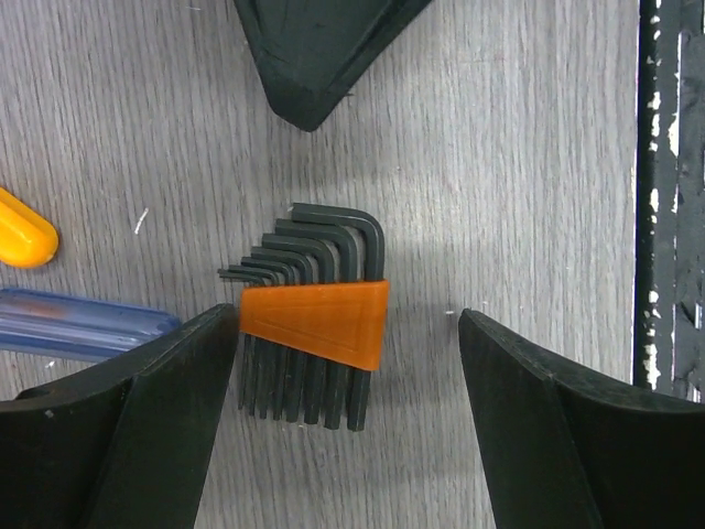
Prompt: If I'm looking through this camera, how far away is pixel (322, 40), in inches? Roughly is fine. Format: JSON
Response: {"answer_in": 3}

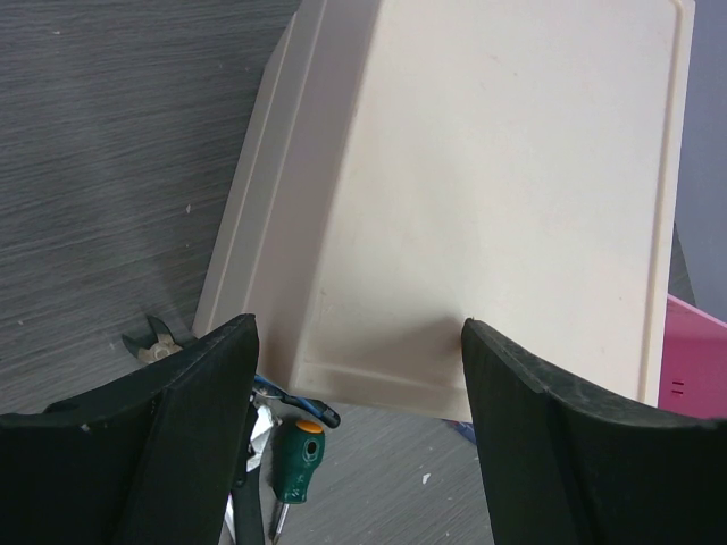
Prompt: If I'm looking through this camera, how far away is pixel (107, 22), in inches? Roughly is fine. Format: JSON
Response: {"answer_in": 12}

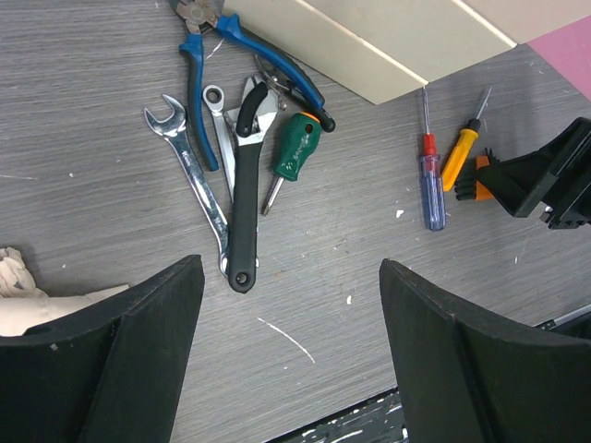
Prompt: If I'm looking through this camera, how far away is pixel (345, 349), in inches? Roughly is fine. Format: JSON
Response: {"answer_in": 15}

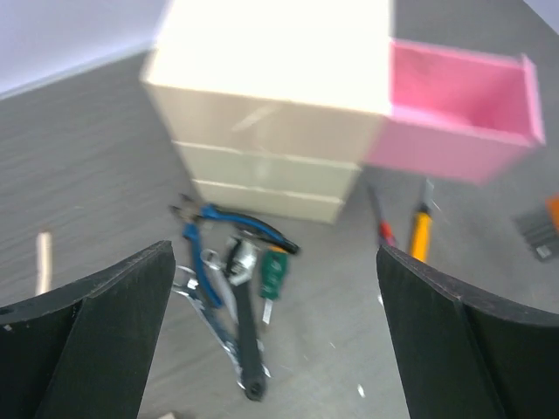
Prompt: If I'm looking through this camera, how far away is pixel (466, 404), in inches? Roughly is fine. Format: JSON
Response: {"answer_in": 3}

